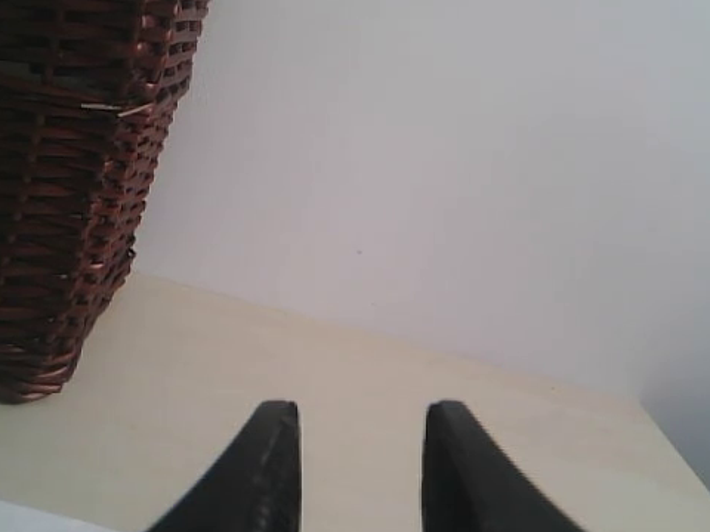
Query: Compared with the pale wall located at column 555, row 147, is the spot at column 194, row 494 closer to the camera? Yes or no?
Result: Yes
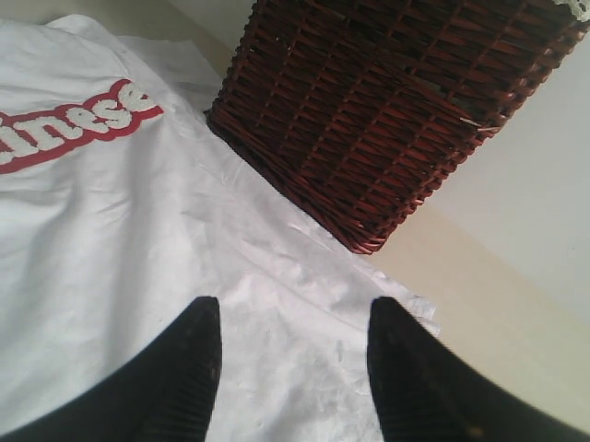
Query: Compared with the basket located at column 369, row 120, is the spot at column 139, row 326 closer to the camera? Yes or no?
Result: Yes
